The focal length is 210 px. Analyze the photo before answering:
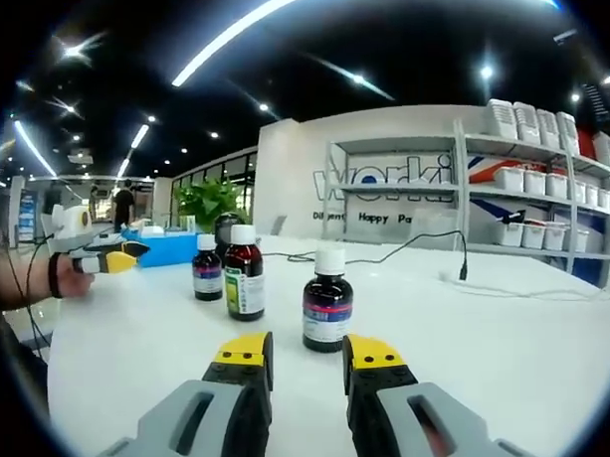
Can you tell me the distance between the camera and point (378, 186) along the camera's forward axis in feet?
7.281

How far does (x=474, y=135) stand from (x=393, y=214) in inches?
55.56

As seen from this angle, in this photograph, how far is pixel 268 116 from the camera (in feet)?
10.677

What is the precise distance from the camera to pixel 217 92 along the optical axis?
2.478m

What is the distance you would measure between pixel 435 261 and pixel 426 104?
2534 millimetres

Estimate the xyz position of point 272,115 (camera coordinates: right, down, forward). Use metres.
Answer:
(-0.580, -1.936, 3.216)

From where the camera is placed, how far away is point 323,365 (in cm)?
16.1

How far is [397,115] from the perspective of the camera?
7.659ft

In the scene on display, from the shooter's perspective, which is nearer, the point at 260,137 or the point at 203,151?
the point at 260,137

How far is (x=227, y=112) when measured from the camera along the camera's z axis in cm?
308.1

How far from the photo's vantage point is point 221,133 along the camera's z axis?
149.76 inches

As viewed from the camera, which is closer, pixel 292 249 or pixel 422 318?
pixel 422 318

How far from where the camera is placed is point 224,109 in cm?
296.9

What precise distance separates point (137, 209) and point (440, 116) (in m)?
7.381

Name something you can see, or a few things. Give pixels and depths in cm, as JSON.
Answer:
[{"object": "purple-labelled bottle", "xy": [327, 303], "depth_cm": 17.5}, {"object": "taller bottle", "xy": [244, 273], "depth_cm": 22.9}, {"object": "small bottle", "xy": [207, 270], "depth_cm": 28.9}]

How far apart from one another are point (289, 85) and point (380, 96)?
1.274 m

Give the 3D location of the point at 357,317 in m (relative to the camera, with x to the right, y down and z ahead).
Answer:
(0.069, 0.118, 0.256)

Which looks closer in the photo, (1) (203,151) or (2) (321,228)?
(2) (321,228)
